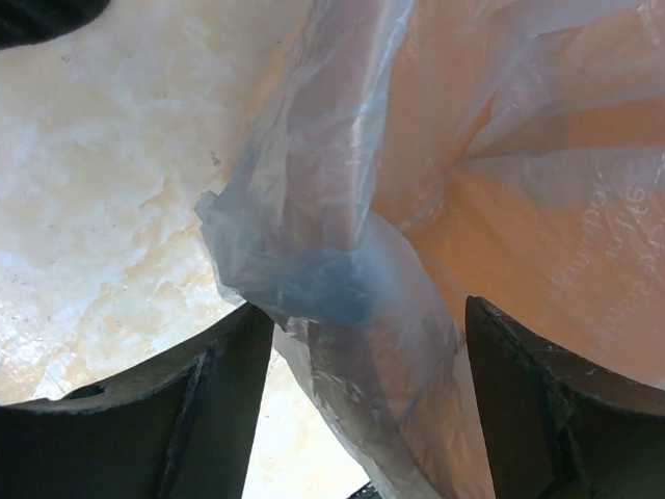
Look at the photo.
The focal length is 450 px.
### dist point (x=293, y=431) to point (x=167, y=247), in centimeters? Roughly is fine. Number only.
18

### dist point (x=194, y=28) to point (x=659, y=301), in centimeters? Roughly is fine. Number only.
32

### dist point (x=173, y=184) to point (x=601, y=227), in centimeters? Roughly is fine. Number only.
27

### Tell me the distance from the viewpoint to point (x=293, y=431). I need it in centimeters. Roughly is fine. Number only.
37

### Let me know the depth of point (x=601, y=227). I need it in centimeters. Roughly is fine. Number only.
25

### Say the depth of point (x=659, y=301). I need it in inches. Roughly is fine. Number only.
9

